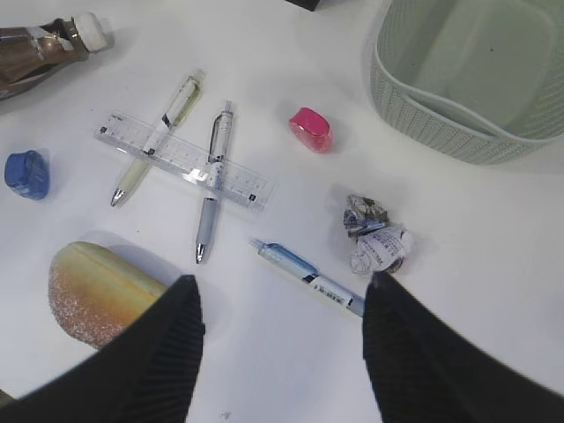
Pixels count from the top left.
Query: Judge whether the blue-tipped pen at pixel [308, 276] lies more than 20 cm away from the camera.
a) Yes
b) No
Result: a
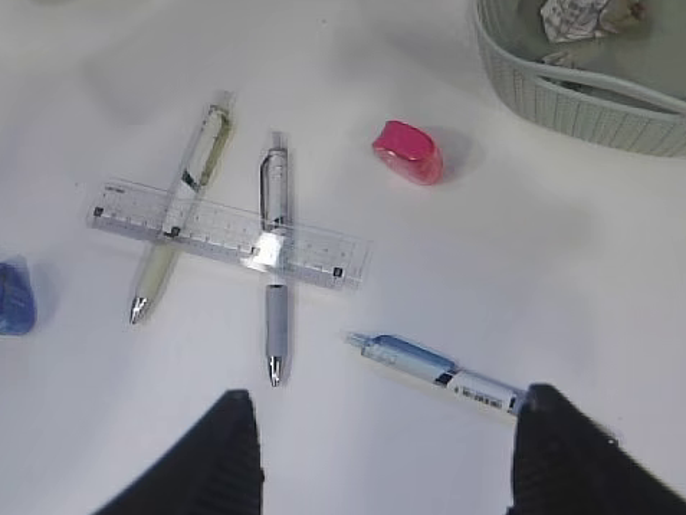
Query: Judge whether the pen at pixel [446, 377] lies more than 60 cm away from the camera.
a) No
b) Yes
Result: a
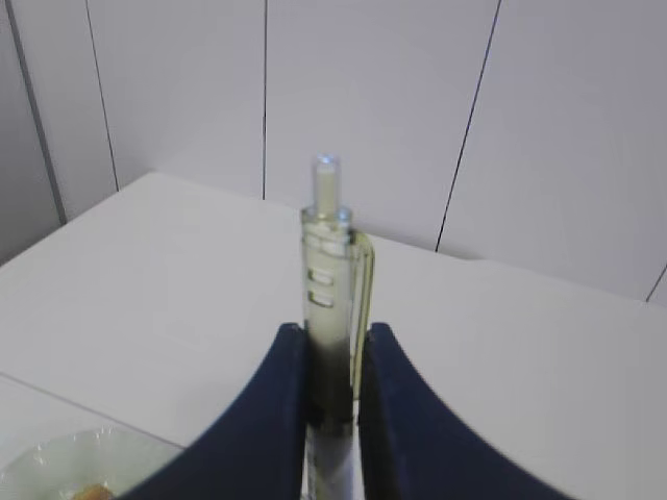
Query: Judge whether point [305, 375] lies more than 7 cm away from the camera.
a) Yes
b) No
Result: a
